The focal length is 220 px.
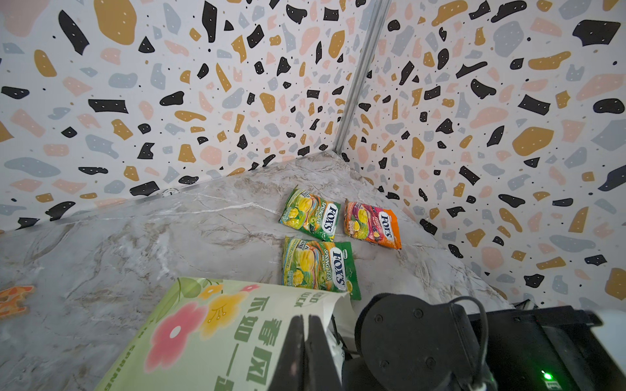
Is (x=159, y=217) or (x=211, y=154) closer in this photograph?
(x=159, y=217)

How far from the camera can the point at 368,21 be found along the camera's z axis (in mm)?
646

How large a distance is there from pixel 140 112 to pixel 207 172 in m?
0.21

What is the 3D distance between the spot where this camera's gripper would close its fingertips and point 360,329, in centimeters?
8.9

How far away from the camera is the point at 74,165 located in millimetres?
431

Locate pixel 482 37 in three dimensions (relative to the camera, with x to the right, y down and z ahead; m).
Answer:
(0.405, -0.370, 0.512)

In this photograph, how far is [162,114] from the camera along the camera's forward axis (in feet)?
1.55

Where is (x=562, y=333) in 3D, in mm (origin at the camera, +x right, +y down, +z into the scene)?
(182, 84, 156)

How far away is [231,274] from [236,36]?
471 mm

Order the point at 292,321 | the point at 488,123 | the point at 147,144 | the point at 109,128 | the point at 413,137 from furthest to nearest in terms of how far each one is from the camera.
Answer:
the point at 413,137 → the point at 488,123 → the point at 147,144 → the point at 109,128 → the point at 292,321

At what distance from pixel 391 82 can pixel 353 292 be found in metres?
0.61

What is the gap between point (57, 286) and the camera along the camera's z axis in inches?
14.61

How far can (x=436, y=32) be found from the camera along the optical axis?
1.873 ft

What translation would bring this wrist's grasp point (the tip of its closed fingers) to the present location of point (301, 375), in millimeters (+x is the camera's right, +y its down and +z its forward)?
(-2, -1, -26)

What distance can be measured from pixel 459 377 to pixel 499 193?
2.027 ft

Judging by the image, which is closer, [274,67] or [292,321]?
[292,321]

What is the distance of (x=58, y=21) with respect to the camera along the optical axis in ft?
1.05

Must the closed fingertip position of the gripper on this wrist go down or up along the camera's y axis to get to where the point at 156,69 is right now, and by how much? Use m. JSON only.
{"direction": "up", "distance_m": 0.299}

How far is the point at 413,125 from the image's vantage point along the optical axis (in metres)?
0.68

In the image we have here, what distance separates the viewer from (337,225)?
0.60 metres

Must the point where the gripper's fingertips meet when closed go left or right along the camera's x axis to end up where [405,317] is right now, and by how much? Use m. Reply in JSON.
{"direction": "right", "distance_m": 0.066}

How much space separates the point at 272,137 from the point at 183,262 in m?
0.42

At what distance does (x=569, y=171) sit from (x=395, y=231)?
0.37 meters

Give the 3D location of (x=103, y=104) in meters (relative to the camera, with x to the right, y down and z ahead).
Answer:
(-0.380, -0.177, 0.404)

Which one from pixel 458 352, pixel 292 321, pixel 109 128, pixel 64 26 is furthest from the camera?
pixel 109 128

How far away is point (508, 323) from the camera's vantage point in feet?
0.56

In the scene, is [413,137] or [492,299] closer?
[492,299]
